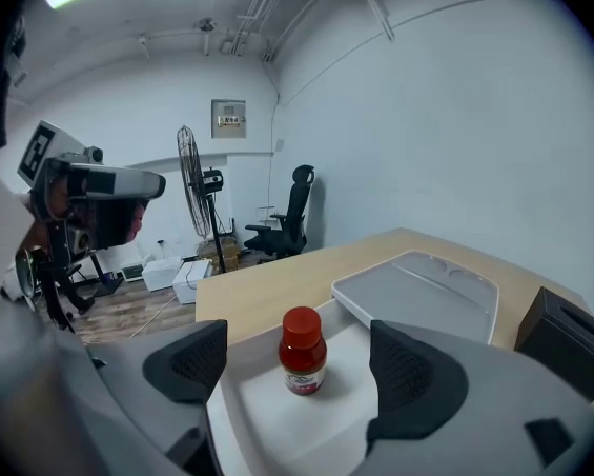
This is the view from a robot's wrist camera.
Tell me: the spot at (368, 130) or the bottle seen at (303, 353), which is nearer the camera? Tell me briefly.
The bottle seen at (303, 353).
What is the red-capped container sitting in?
A white tray.
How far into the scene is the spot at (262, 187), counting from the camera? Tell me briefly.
7 ft from the camera.
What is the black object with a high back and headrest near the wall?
An office chair.
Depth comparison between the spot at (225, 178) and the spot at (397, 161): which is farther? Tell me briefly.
the spot at (225, 178)
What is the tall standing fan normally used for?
It is used to move air and keep people cool.
